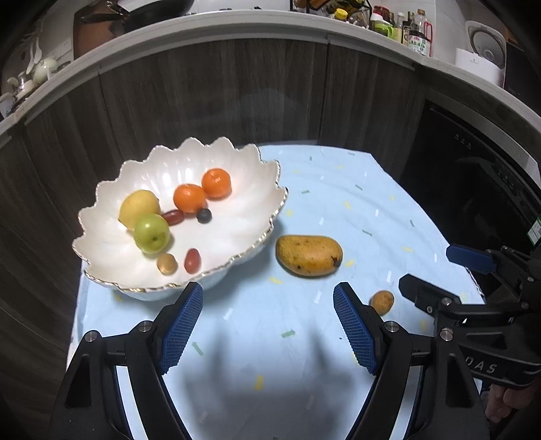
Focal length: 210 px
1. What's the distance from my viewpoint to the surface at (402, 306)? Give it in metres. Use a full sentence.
From the lens, the surface at (402, 306) is about 0.191 metres away.
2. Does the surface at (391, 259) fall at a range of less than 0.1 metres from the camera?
No.
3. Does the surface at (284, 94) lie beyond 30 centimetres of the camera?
Yes.
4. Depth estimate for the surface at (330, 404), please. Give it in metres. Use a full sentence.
The surface at (330, 404) sits 0.130 metres from the camera.
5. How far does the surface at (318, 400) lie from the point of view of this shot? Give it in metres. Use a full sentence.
From the viewpoint of this photo, the surface at (318, 400) is 0.134 metres away.
